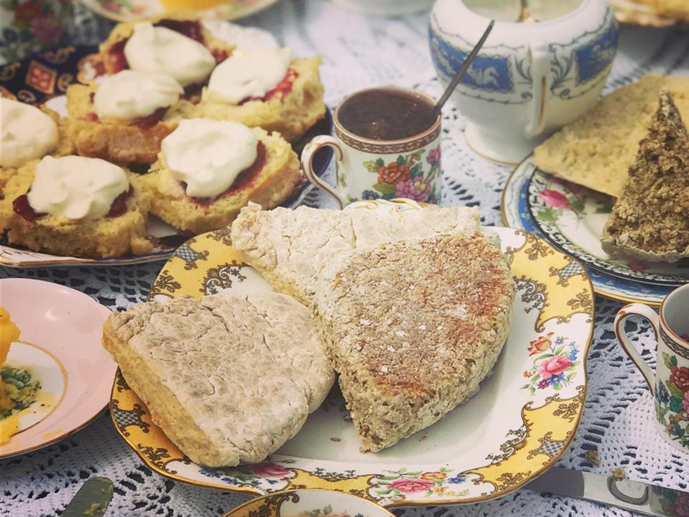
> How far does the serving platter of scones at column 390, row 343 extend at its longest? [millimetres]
It measures roughly 217 mm.
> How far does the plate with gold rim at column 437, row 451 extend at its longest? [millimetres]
It measures roughly 216 mm.
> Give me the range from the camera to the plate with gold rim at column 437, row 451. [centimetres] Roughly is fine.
That's 62 cm.
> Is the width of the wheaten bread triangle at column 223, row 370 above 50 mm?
yes
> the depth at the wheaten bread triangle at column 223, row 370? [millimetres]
Maybe 618 mm.
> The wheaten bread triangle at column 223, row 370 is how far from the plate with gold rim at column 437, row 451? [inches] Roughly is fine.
Approximately 4 in.
